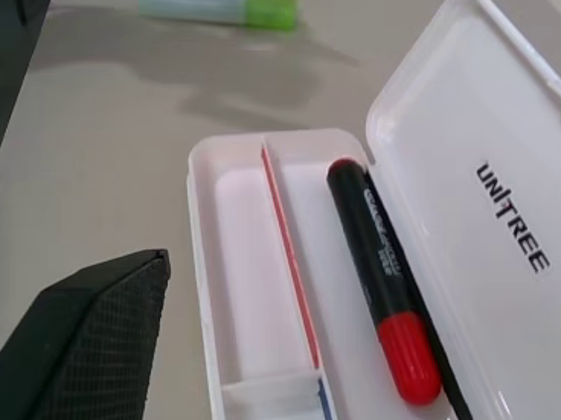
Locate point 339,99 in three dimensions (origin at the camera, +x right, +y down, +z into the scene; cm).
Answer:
(3.4, -6.3, 34.4)

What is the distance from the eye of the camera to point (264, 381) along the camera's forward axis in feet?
0.712

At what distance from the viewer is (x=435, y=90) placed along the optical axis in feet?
0.839

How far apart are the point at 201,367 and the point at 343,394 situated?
54mm

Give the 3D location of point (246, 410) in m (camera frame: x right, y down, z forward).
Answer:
(-0.012, 0.071, 0.214)

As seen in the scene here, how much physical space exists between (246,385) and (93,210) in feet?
0.388

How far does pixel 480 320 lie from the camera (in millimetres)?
215

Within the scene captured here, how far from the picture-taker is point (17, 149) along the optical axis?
311mm

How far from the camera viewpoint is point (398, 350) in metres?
0.216

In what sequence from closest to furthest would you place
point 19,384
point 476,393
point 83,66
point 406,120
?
point 19,384
point 476,393
point 406,120
point 83,66

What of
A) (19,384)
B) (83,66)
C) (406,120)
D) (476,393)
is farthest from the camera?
(83,66)

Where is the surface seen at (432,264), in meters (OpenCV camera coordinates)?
(0.062, 0.022, 0.241)

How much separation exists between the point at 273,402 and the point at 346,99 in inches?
7.45

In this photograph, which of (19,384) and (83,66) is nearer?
(19,384)

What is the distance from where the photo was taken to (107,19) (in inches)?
15.66

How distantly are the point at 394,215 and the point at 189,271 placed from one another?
0.091m

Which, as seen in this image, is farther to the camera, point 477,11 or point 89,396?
point 477,11

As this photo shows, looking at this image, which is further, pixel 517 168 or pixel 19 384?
pixel 517 168

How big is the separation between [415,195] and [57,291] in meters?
0.201

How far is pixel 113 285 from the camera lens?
8.0cm

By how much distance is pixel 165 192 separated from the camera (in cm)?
29.2

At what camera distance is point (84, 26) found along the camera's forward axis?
39.0 cm

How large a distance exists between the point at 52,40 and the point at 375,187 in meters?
0.231
